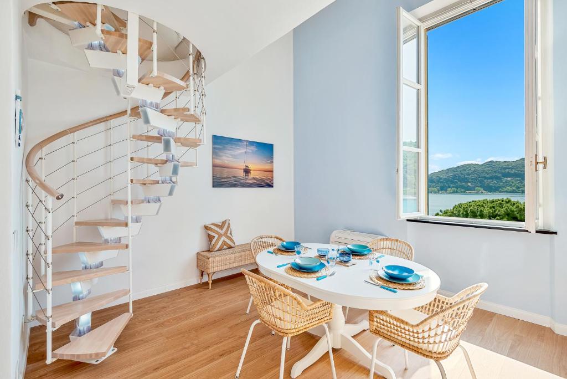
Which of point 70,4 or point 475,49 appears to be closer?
point 70,4

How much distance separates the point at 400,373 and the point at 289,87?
4.32 m

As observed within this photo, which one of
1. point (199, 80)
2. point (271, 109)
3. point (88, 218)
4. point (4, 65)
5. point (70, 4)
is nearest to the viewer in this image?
point (4, 65)

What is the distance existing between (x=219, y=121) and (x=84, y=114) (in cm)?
157

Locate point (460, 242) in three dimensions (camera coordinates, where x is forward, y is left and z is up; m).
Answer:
(3.08, -1.99, -0.60)

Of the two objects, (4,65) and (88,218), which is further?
(88,218)

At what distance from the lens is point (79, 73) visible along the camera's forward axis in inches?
111

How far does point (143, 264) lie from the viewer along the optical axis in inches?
129

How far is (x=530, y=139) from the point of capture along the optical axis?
2408 mm

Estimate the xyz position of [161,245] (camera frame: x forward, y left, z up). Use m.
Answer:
(3.41, 1.52, -0.69)

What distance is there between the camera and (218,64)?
114 inches

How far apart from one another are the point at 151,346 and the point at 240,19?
2.77m

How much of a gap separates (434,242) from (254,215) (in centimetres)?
253

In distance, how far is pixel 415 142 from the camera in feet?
10.9

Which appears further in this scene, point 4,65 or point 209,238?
point 209,238

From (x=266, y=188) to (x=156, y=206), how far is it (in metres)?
1.97

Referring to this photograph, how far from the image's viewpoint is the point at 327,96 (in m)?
4.34

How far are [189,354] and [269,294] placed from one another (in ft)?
3.49

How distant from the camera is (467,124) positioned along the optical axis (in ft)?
10.6

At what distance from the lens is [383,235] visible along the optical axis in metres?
3.65

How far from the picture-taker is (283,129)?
477cm

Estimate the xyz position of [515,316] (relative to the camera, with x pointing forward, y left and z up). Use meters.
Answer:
(2.70, -2.29, -1.25)

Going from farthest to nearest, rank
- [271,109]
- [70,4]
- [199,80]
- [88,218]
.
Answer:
[271,109]
[199,80]
[88,218]
[70,4]
